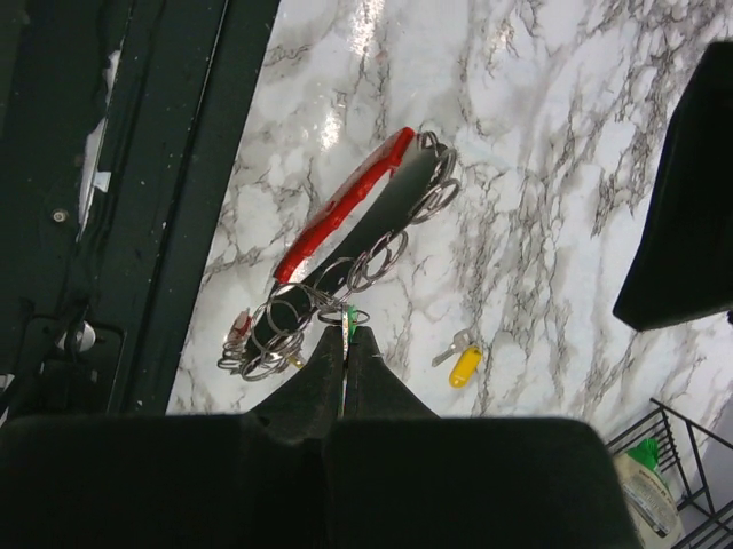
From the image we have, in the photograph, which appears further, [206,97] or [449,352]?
[449,352]

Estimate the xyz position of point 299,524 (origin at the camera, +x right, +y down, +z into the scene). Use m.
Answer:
(-0.009, 0.033, 0.060)

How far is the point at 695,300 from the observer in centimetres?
13.2

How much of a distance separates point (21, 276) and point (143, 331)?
9.9 centimetres

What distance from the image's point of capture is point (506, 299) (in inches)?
18.85

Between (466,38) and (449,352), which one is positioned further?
(449,352)

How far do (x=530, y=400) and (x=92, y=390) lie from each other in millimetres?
449

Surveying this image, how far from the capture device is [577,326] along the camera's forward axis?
0.51 m

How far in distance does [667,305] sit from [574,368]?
42.7 cm

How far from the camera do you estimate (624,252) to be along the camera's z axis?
1.668 feet

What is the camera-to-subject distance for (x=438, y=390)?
48.1 centimetres

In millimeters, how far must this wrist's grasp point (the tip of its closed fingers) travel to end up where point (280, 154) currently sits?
275

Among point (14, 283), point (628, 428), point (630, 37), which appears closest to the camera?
point (14, 283)

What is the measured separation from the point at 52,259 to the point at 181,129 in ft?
0.48

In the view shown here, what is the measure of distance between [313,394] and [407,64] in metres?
0.38

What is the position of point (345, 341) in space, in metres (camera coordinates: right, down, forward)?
(-0.007, 0.018, 0.128)

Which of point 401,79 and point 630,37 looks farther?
point 630,37

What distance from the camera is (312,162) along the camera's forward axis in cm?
39.3

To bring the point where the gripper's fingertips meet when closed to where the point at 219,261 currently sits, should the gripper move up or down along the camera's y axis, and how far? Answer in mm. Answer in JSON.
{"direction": "up", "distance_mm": 33}

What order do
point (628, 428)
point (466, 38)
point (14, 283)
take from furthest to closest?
point (628, 428)
point (466, 38)
point (14, 283)

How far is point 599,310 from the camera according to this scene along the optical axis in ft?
1.70

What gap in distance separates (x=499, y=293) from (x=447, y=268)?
2.73 inches

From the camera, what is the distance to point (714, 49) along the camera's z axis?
0.11 m

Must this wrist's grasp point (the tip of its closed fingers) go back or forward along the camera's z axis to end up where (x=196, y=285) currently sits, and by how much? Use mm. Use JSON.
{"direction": "forward", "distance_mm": 243}

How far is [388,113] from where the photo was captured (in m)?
0.40

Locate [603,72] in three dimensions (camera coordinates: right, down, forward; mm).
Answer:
(236, -207, 450)

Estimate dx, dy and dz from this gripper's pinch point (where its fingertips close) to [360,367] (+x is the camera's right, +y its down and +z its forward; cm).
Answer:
(0.4, 0.2, -4.4)
